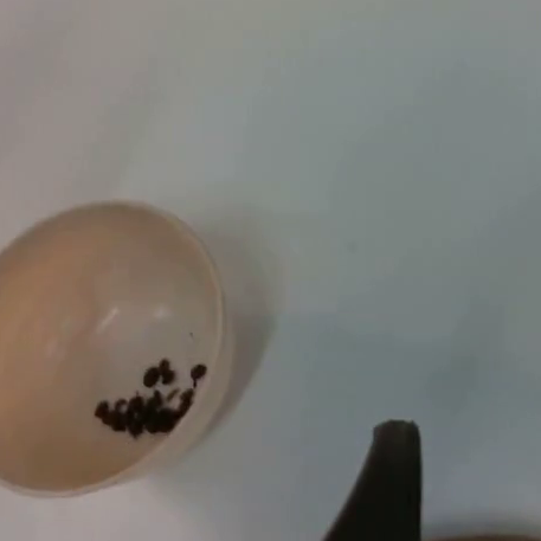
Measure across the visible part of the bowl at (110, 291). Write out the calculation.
Real size ≈ 13.7 cm
Edges: (114, 203), (114, 483)
Apparent size = 483 - 203 = 280 px
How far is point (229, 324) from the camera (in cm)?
36.0
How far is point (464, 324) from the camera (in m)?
0.378
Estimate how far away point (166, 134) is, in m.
0.459
